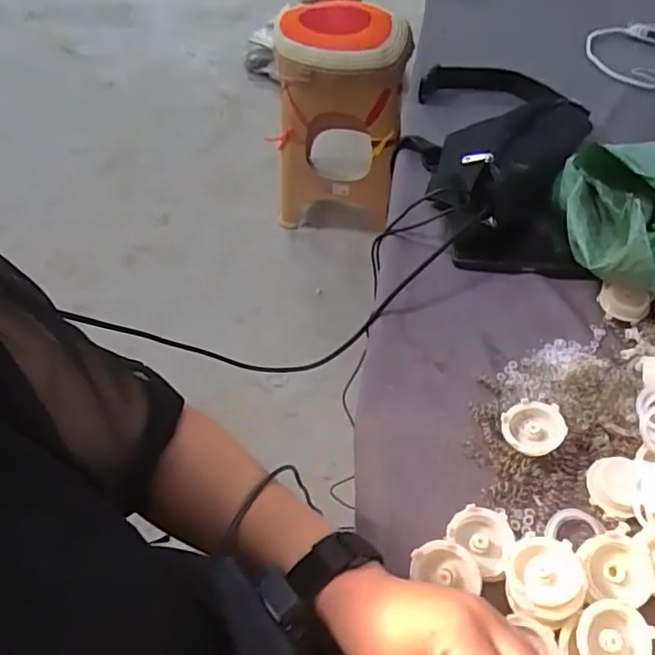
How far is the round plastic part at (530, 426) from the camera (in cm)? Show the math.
Edges: (500, 429), (567, 429)
Real size ≈ 6.0 cm
Size in the image = 567 − 500 = 67 px
Focal length ≈ 560 px
Distance from the camera = focal length × real size ÷ size in the image = 560 × 6.0 ÷ 67 = 50.1 cm
